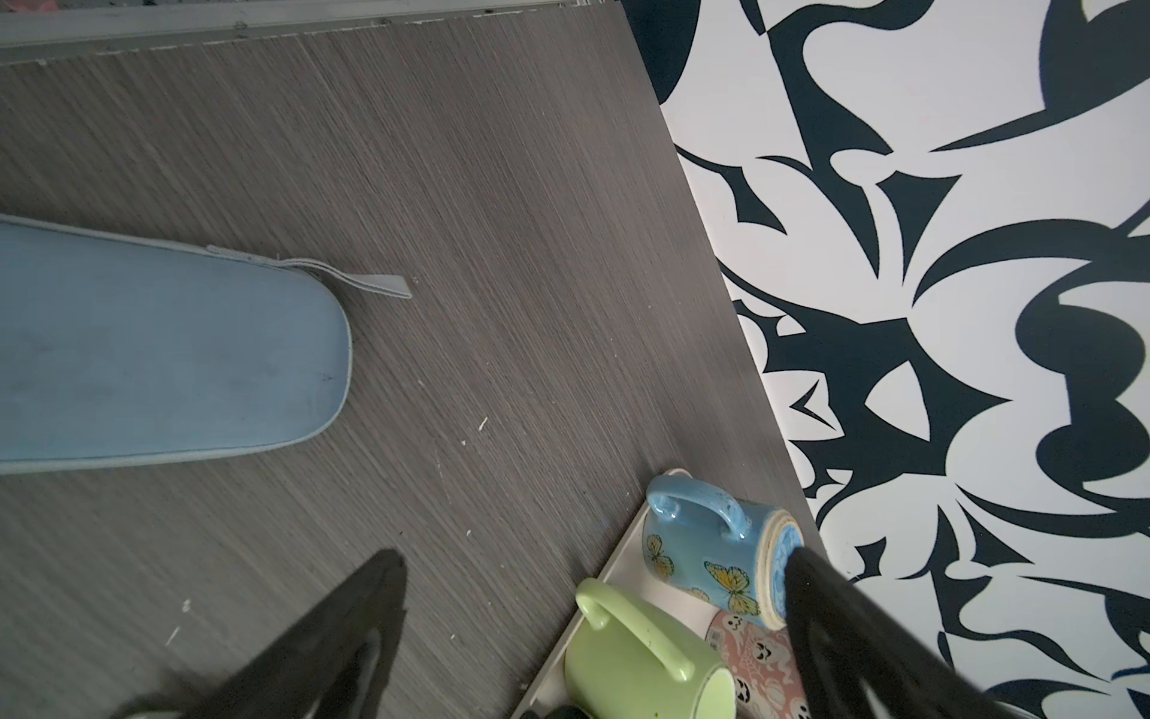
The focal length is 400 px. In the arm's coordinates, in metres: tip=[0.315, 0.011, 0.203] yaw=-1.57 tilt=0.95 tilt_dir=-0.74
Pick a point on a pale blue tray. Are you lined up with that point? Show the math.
Pale blue tray: at (156, 348)
Going straight down, the gripper lands at: (358, 486)
Offset right in the image ≈ -0.086 m
Offset up in the image ≈ 0.060 m
Image right, in the arm's axes = (cos(yaw), sin(yaw)) = (cos(-1.57), sin(-1.57)) = (0.001, -1.000)
Image up, in the arm's axes = (-sin(yaw), cos(yaw)) = (1.000, 0.001)
Move = offset right × image right + offset up × image up = -0.086 × (0.001, -1.000) + 0.060 × (1.000, 0.001) = (0.060, 0.086) m
New position = tip + move = (0.315, 0.011) + (0.060, 0.086) = (0.375, 0.097) m
Length of the move = √(0.060² + 0.086²) = 0.105 m
Lined up (within 0.02 m)? 0.105 ≥ 0.02, so no
